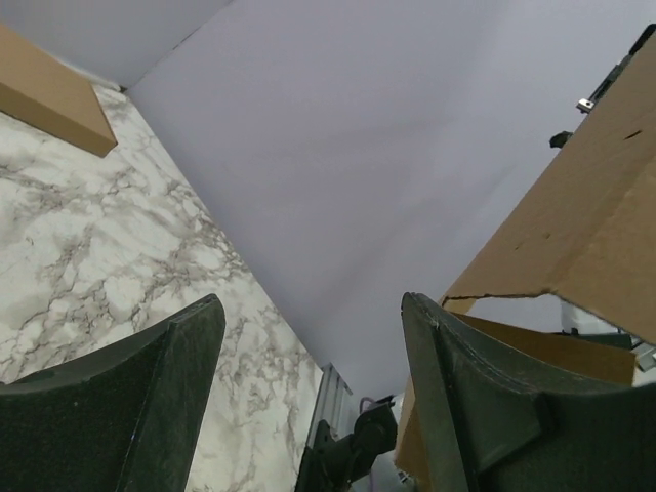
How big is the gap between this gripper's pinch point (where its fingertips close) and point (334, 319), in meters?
0.76

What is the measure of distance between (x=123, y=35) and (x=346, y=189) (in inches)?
19.52

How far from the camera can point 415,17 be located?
2.567 ft

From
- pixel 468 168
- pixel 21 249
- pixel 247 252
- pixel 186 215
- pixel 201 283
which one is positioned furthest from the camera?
pixel 247 252

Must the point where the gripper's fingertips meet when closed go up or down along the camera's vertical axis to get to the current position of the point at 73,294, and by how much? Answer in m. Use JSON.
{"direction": "down", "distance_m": 0.024}

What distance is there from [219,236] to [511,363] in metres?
0.78

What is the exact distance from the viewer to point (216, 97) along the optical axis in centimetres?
84.1

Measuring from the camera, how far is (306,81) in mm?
820

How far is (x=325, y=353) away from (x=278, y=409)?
0.30 m

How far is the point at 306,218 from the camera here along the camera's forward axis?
0.86 m

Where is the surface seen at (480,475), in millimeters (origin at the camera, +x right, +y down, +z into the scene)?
(28, 43, 76)

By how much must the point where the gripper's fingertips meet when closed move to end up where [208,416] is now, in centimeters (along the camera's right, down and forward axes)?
(-13.7, 17.4, 31.7)

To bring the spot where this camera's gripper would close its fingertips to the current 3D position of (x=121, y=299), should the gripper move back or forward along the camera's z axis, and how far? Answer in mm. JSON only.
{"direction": "forward", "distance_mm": 303}

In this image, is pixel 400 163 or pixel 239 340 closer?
pixel 239 340

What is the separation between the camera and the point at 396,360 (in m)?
0.90

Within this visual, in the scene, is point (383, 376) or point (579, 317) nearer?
point (579, 317)

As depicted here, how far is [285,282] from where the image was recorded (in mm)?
888

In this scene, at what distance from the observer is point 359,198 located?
0.85 meters

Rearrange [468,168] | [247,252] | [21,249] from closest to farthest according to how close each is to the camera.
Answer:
[21,249]
[468,168]
[247,252]

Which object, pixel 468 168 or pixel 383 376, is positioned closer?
pixel 468 168

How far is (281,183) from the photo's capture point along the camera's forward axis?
857 mm

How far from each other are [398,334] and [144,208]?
0.57 m

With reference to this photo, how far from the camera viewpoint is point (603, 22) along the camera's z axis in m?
0.75

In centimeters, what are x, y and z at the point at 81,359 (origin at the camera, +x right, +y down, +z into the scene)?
(-5.4, 2.3, 8.7)

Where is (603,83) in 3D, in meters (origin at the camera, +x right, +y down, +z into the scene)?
(0.353, -0.218, 0.516)

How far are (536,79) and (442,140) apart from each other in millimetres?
212

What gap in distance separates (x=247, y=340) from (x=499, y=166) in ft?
1.95
